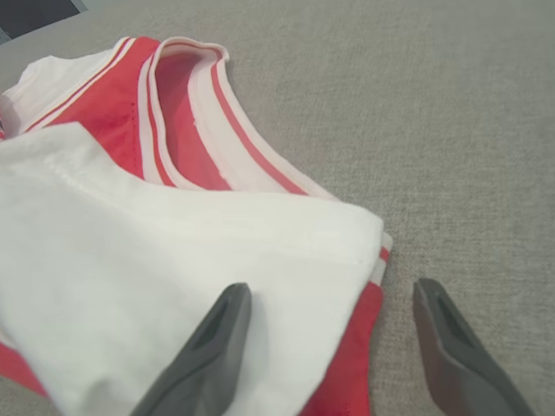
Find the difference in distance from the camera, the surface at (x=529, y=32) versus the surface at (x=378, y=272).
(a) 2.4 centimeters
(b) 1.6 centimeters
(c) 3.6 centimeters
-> (c)
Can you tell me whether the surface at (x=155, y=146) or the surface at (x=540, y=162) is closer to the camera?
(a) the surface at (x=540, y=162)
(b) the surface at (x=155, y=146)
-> (a)
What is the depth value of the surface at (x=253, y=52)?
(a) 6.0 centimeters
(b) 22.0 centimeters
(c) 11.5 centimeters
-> (b)
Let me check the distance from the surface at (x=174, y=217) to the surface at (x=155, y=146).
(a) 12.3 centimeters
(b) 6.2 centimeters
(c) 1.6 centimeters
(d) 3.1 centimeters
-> (b)
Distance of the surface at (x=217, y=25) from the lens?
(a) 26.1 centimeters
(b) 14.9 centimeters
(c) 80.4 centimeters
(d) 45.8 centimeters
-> (a)
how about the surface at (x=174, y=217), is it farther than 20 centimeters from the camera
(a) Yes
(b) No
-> (b)
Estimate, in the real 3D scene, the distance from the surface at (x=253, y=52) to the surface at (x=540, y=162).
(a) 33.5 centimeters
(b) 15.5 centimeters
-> (b)
